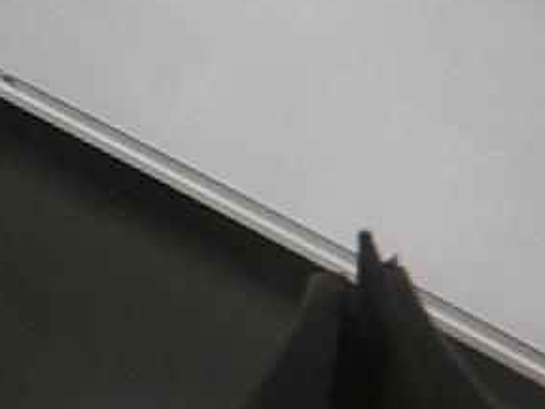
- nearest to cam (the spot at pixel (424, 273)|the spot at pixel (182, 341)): the spot at pixel (424, 273)
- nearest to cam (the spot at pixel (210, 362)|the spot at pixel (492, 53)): the spot at pixel (492, 53)
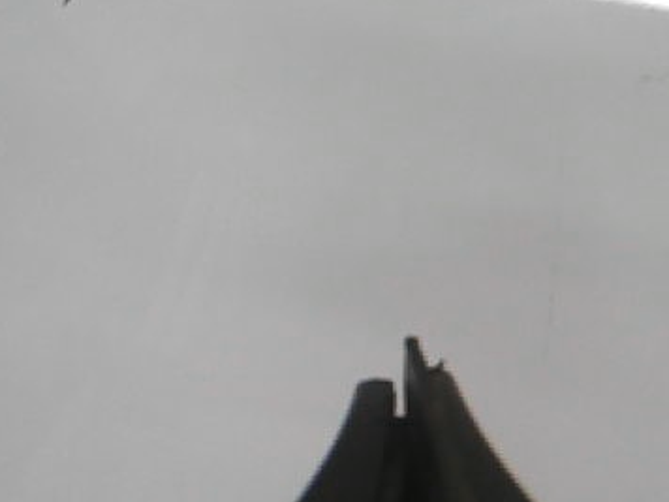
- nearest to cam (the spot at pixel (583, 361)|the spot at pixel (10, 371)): the spot at pixel (583, 361)
